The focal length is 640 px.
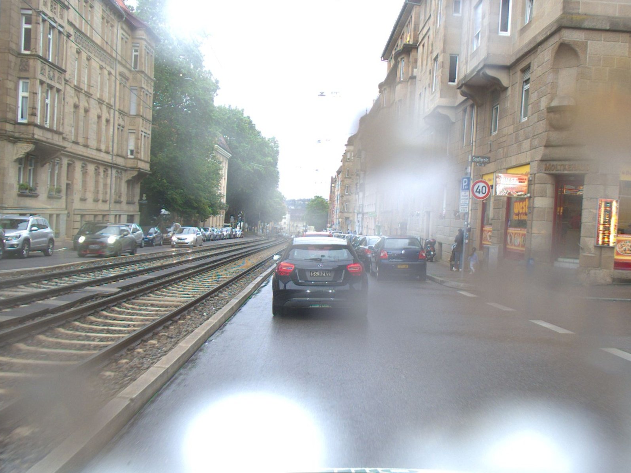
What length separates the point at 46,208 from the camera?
127ft

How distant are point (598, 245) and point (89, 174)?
37120 millimetres

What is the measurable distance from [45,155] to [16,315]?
1210 inches

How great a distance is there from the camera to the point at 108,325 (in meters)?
10.3

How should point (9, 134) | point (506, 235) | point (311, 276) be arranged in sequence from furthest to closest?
point (9, 134) > point (506, 235) > point (311, 276)

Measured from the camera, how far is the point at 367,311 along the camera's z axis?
11208mm

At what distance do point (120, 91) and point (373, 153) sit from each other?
34620 mm

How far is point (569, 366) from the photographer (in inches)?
291

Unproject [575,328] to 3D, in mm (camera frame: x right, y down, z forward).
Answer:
(4392, 1474, 10626)

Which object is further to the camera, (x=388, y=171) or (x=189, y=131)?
(x=189, y=131)

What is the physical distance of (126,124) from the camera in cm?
5393

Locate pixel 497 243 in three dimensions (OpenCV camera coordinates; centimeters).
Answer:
(678, 26, 2361)

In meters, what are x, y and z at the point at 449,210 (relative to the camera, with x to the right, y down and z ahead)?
(6.80, -1.26, 32.05)

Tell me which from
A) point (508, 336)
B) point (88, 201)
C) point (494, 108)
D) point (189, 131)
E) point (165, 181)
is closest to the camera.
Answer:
point (508, 336)

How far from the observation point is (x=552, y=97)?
18.7m

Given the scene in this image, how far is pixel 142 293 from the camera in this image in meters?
14.6

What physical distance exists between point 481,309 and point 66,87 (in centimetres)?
3553

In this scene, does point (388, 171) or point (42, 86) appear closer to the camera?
point (42, 86)

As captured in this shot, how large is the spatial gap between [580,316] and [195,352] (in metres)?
7.63

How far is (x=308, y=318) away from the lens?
1117 centimetres

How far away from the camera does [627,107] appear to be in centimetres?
1818

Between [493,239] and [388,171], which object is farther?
[388,171]

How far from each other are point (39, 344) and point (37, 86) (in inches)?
1170
